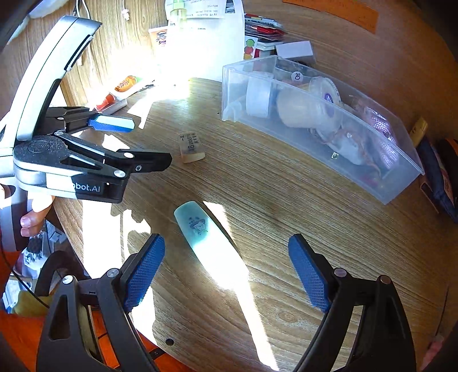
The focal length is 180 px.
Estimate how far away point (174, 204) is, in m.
0.15
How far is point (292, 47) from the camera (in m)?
0.23
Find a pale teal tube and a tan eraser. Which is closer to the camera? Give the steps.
Pale teal tube: at (211, 245), depth ≈ 11.5 cm
Tan eraser: at (191, 147), depth ≈ 17.6 cm
Depths: 11.5 < 17.6
Closer: pale teal tube
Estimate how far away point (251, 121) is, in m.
0.21
